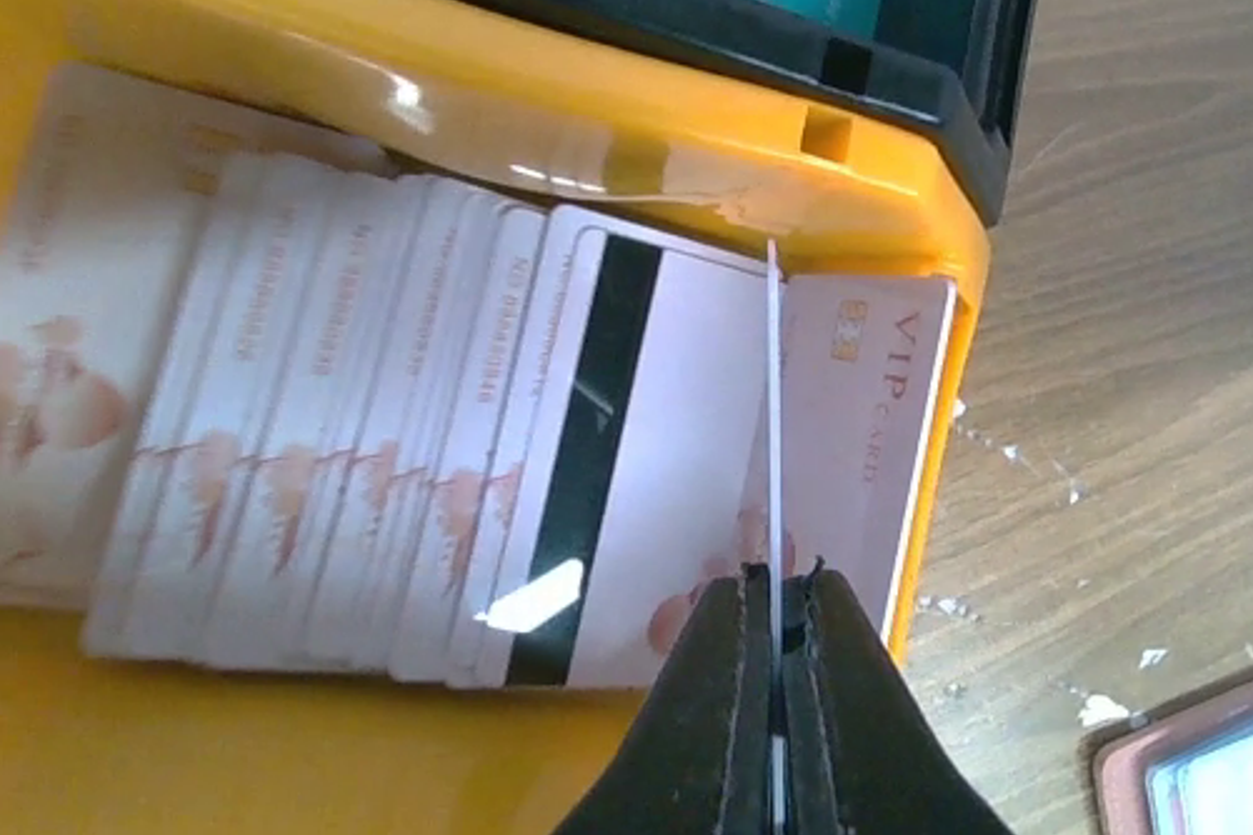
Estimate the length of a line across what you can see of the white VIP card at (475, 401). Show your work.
Real span ≈ 8.6 cm
Opposite edges: (415, 680), (517, 208)
Span in pixels = √((517 − 415)² + (680 − 208)²) = 483 px
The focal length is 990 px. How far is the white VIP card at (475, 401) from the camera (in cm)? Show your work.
Distance from the camera = focal length × real span / span in pixels = 990 × 8.6 / 483 = 17.6 cm
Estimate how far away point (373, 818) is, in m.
0.14
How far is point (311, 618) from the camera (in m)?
0.17
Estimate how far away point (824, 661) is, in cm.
7.3
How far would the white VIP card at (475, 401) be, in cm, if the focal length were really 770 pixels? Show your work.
Distance from the camera = focal length × real span / span in pixels = 770 × 8.6 / 483 = 13.7 cm
